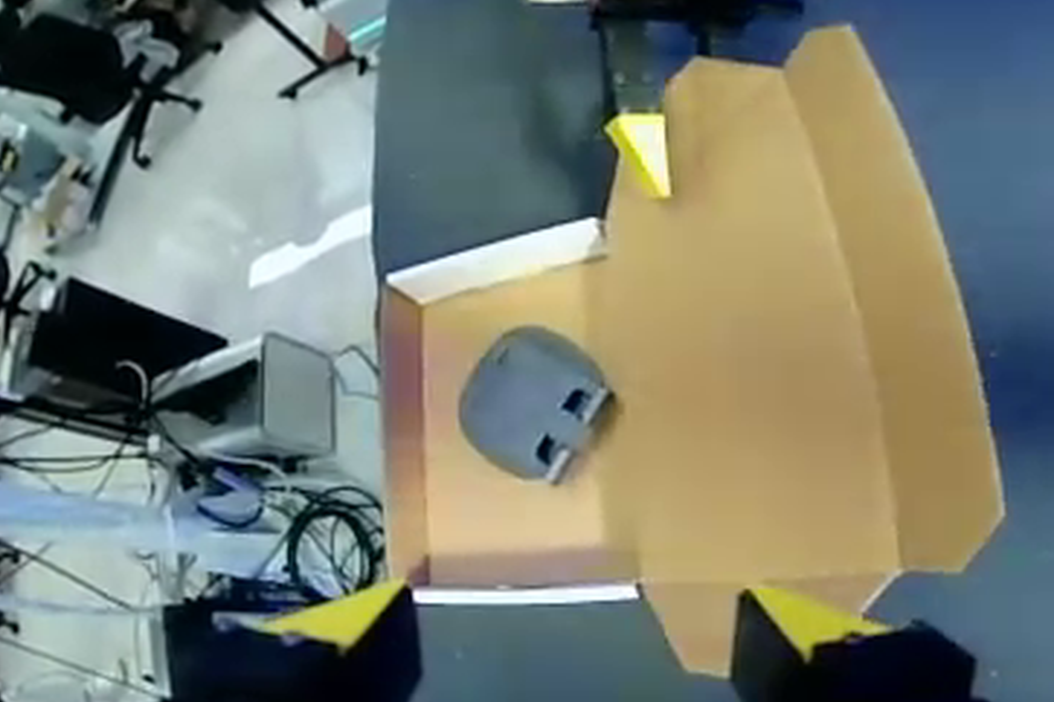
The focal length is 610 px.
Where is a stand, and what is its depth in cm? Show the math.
Position in the image: (538, 404)
Edges: (493, 464), (574, 344)
Apparent size = √((574 − 493)² + (464 − 344)²) = 145 px
Physical size ≈ 8.3 cm
Distance from the camera = focal length × physical size / apparent size = 610 × 8.3 / 145 = 34.9 cm
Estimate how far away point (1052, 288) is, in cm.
26.8
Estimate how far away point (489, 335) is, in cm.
38.2
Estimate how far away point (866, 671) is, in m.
0.068
